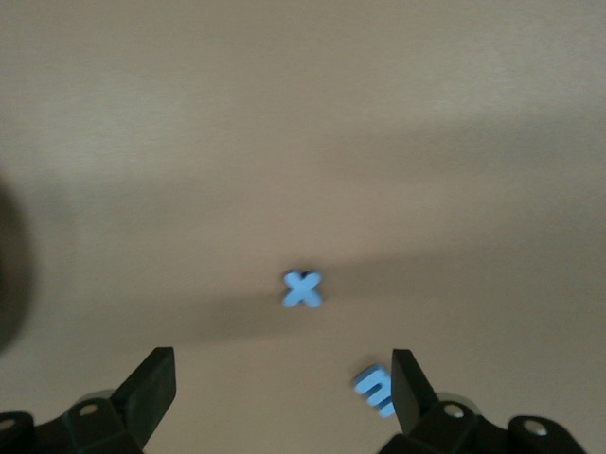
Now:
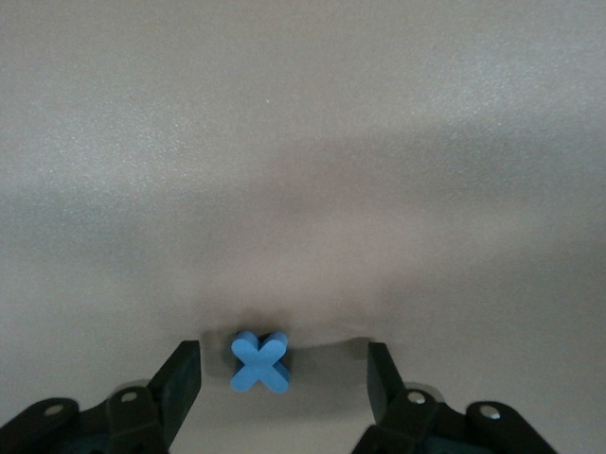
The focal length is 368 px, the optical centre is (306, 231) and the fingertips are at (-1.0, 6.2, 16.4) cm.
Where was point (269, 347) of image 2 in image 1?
[308, 279]
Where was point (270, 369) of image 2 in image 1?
[309, 292]
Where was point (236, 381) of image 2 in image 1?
[286, 300]
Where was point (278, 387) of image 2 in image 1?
[314, 304]
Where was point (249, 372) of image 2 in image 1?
[294, 294]
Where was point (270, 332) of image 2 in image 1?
[308, 270]
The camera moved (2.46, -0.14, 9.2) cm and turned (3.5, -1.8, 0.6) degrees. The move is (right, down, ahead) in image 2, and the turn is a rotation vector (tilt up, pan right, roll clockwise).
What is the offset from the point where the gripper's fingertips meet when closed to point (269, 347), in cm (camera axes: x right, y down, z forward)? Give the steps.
Match in image 1: (308, 279)
Lens distortion: small
Without the rotation = (308, 279) rotated by (-3.5, 1.8, -0.6) degrees = (320, 302)
Disparity in x = 320 - 269 = 51 px
Pixels from centre = 320 - 306 = 14 px
Depth = (focal length · move right - pixels from centre · move ahead) / disparity = (368 · 2.46 - 14 · 9.2) / 51 = (905.28 - 128.8) / 51 = 776.48 / 51 = 15.2 cm
Right of the camera = (x - centre x) · depth / focal length = (269 - 306) · 15.2 / 368 = -1.5 cm
Down from the camera = (y - centre y) · depth / focal length = (347 - 231) · 15.2 / 368 = 4.8 cm
Offset = (right, down, depth) - fingertips = (-1.5, 4.8, 15.2) - (-1.0, 6.2, 16.4) = (-0.5, -1.4, -1.2) cm
Between the fingers? maybe
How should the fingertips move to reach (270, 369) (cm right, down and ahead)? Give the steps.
Match in image 1: (309, 292)
Lens distortion: small
Without the rotation = (309, 292) rotated by (-3.5, 1.8, -0.6) degrees = (321, 315)
Disparity in y = 315 - 369 = -54 px
Pixels from centre = 315 - 231 = 84 px
Depth = (focal length · move down - pixels from centre · move ahead) / disparity = (368 · (-0.14) - 84 · 9.2) / (-54) = (-51.52 - 772.8) / (-54) = -824.32 / (-54) = 15.3 cm
Right of the camera = (x - centre x) · depth / focal length = (270 - 306) · 15.3 / 368 = -1.5 cm
Down from the camera = (y - centre y) · depth / focal length = (369 - 231) · 15.3 / 368 = 5.7 cm
Offset = (right, down, depth) - fingertips = (-1.5, 5.7, 15.3) - (-1.0, 6.2, 16.4) = (-0.5, -0.5, -1.1) cm
Between the fingers? yes
